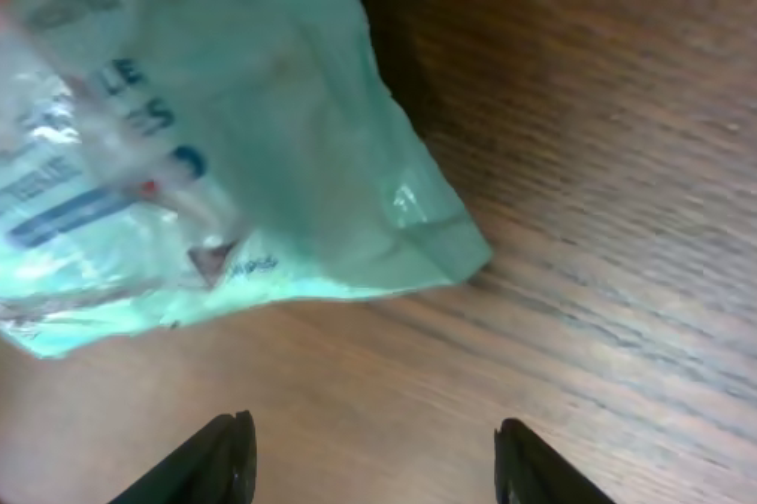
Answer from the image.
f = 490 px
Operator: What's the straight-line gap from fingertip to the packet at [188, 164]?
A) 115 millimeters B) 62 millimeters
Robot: B
